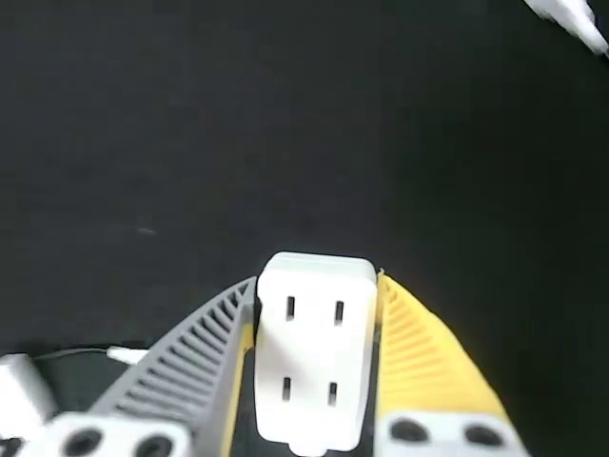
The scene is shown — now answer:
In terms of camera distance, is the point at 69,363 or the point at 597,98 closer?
the point at 597,98

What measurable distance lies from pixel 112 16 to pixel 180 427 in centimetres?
30.4

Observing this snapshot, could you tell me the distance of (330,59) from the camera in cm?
28.7

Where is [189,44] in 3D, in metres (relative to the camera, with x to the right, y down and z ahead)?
(-0.070, -0.121, 0.294)

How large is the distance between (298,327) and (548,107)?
0.797 feet

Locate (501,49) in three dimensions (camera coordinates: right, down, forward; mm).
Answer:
(133, -111, 278)

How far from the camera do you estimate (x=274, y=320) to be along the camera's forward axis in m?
0.13

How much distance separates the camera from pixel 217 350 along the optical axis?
0.10 m

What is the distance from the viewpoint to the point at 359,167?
286 millimetres

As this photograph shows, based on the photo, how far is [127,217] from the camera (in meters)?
0.30

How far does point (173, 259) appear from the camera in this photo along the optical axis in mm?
296

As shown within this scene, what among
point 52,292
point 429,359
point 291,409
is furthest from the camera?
point 52,292

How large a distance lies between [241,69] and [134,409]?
9.92 inches

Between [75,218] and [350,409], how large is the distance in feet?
0.81

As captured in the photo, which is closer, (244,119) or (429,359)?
(429,359)

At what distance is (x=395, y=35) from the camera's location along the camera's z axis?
28.3cm

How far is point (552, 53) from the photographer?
0.28 m

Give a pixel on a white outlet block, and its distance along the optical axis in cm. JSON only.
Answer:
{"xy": [313, 372], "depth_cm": 13.0}
